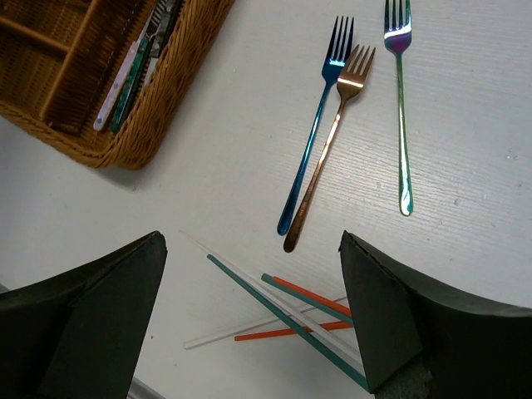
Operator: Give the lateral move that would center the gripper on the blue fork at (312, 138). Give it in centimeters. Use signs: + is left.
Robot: -5.0
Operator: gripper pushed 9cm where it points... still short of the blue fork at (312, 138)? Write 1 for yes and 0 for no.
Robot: 1
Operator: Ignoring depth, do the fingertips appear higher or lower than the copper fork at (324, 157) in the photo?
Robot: lower
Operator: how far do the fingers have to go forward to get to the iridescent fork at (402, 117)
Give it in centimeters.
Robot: 16.5
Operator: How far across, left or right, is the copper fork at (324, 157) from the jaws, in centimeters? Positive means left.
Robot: -6.1
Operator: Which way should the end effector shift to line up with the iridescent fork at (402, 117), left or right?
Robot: right
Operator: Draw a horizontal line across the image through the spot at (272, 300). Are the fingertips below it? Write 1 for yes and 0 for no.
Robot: 0
